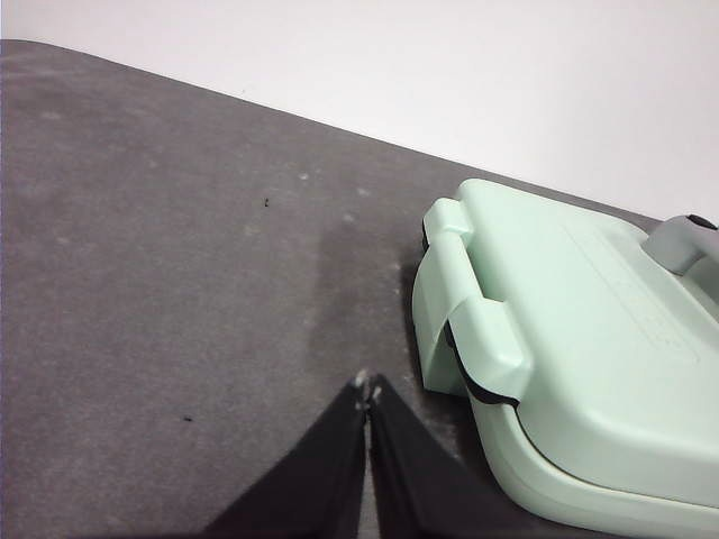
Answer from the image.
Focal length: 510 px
> From the jaws, how far left or right is the lid at (x=618, y=334)? A rough figure will do.
Right by 12 cm.
> In the approach direction, what's the distance between the fingertips and the lid at (x=618, y=334)? A rough figure will do.
~13 cm.
